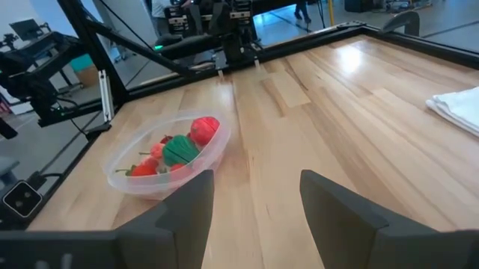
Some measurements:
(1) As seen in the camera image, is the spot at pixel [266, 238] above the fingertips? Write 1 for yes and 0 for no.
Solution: 0
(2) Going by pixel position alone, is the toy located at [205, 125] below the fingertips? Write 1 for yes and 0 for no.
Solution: 0
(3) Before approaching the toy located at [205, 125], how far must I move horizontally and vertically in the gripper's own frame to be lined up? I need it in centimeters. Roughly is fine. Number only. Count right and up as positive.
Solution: (-6, -6)
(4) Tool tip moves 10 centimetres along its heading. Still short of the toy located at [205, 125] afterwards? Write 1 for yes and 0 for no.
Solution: 1
